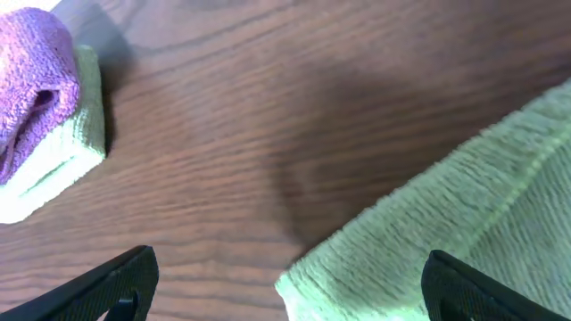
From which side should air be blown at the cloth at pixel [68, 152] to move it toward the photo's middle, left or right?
left
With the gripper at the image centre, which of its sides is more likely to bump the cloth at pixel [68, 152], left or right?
left
